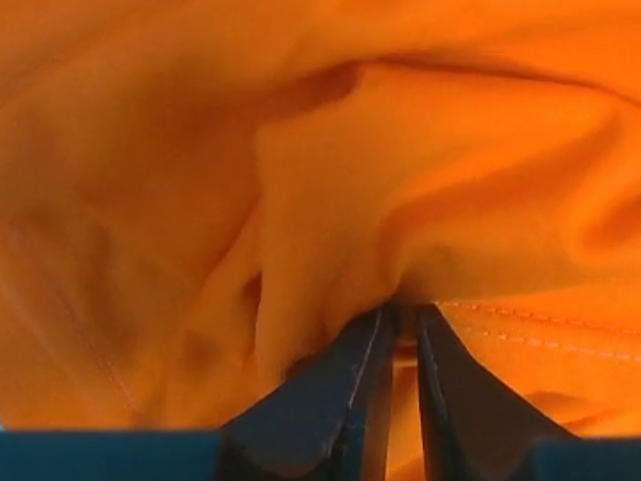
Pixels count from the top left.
Input: If we only count the gripper's forward direction, how far is the orange cloth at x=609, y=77 from the fingertips?
Output: 0.019 meters
Input: Which way to the orange cloth from the tool tip, left or right?
Output: Right
